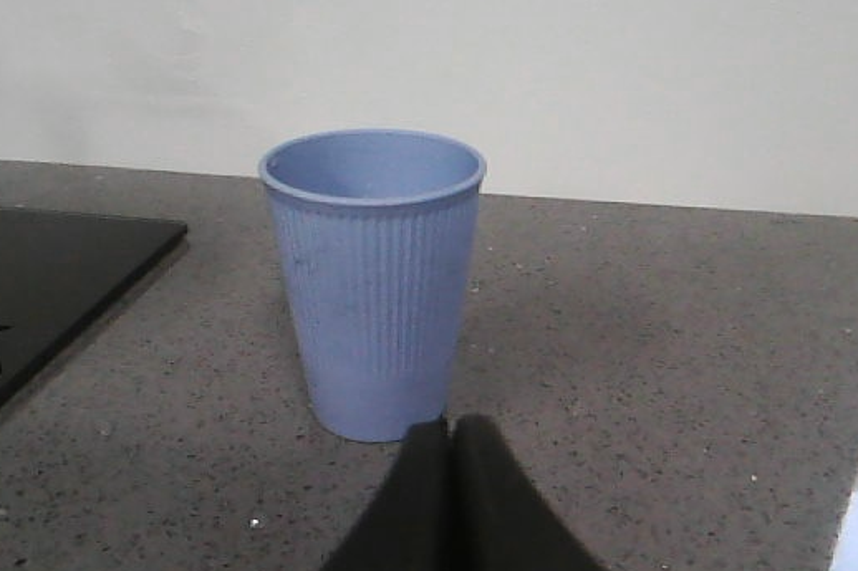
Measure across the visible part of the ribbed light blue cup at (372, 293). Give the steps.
Real span ~ 12.3 cm
Edges: (372, 129), (372, 441)
Span in pixels = 441 - 129 = 312 px
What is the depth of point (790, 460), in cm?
31.5
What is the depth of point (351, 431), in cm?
31.3
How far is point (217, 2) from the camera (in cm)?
53.9
